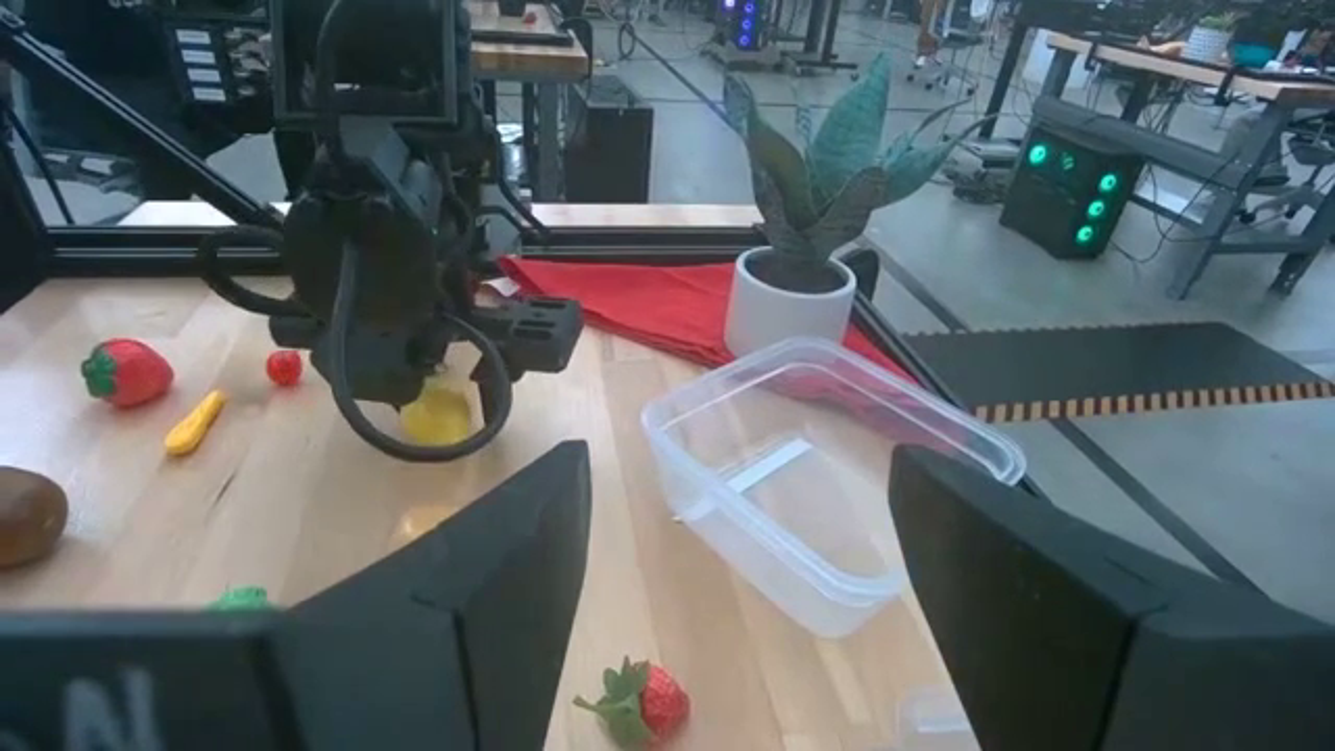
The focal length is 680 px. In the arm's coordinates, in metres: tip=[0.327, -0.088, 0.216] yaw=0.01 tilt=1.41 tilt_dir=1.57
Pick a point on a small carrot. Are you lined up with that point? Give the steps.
Small carrot: at (182, 439)
Going straight down, the gripper lands: below the image
Error right in the image ≈ -0.298 m
Error up in the image ≈ 0.256 m
Image right, in the arm's axes = (cos(yaw), sin(yaw)) = (cos(0.01), sin(0.01)) = (1.000, 0.010)
Image up, in the arm's axes = (-sin(yaw), cos(yaw)) = (-0.010, 1.000)
Move = error right × image right + error up × image up = -0.298 × (1.000, 0.010) + 0.256 × (-0.010, 1.000) = (-0.301, 0.253) m
Goal = tip + move = (0.327, -0.088) + (-0.301, 0.253) = (0.026, 0.165) m
Distance to move = √((-0.301)² + 0.253²) = 0.393 m
Lined up (within 0.02 m)? 0.393 ≥ 0.02, so no
